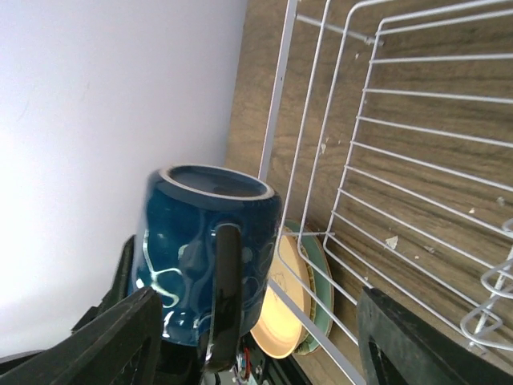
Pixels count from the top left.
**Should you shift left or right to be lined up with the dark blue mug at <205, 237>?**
left

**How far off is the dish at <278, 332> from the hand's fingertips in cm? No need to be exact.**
41

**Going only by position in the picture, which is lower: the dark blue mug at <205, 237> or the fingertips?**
The fingertips.

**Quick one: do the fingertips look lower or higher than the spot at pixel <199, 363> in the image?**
Higher.

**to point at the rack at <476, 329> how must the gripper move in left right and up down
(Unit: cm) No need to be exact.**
18 right / 14 down

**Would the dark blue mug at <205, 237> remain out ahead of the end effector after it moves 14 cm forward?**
No.

